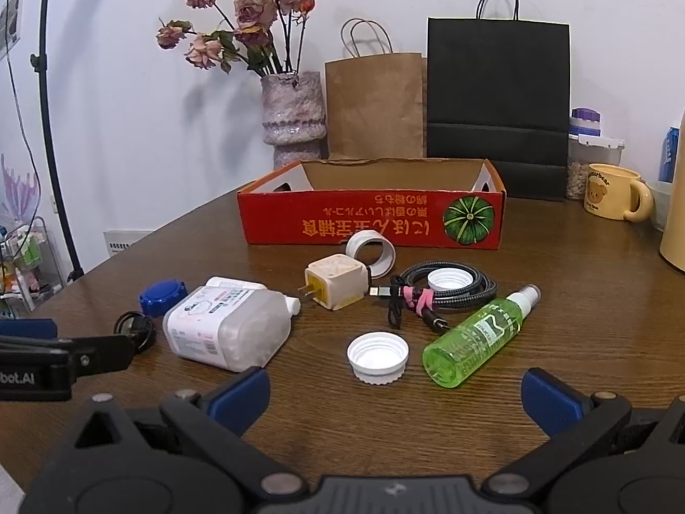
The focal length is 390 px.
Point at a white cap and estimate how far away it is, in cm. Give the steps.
Pixel: (377, 355)
Endpoints: (348, 358), (407, 358)
Apparent size = 407 - 348 = 59 px
Physical size ≈ 3.8 cm
Distance = focal length · physical size / apparent size = 390 · 3.8 / 59 = 25.1 cm
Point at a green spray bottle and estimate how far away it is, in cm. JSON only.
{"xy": [452, 357], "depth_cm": 22.8}
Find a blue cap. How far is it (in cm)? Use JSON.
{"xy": [160, 297], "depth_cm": 32.1}
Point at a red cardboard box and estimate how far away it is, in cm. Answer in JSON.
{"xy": [420, 202], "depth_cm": 42.1}
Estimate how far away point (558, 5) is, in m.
0.564
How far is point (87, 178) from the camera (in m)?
1.021
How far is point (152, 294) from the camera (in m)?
0.326
